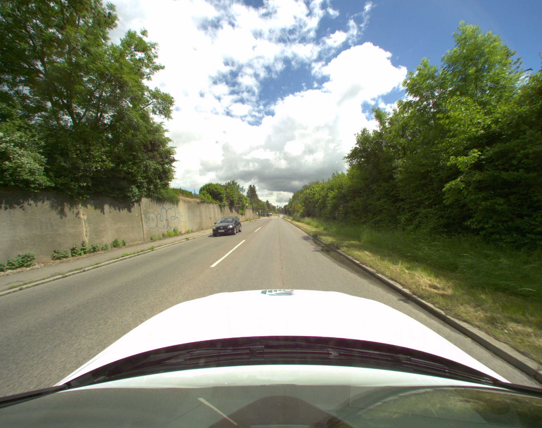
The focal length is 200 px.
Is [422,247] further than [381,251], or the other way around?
[381,251]

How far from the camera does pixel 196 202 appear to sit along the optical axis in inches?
865

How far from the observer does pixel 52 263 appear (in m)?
7.25

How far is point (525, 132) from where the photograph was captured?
16.8ft

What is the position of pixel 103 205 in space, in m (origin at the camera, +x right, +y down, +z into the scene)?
(-8.59, -0.38, 10.19)

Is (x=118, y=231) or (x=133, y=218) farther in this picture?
(x=133, y=218)

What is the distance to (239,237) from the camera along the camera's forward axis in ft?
44.4

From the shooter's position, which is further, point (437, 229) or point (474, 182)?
point (437, 229)

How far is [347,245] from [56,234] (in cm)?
1152

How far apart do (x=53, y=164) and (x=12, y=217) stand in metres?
2.53

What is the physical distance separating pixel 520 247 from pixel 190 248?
39.6ft

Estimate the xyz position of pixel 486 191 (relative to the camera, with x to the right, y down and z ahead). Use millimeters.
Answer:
(6689, -677, 6398)

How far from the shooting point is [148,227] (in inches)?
530

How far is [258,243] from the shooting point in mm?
10375

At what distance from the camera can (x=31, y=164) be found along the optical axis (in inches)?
265

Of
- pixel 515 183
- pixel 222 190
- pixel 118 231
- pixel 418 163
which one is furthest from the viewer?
pixel 222 190

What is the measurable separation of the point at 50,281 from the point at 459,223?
44.0 feet

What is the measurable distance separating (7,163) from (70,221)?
2.90 metres

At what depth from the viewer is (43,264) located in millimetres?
7107

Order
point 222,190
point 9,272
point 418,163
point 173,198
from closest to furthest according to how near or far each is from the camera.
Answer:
point 9,272 < point 418,163 < point 173,198 < point 222,190

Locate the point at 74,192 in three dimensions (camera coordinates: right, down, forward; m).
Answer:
(-8.51, -0.85, 8.60)

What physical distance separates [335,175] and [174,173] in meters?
23.1

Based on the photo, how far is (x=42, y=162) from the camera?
7341 mm
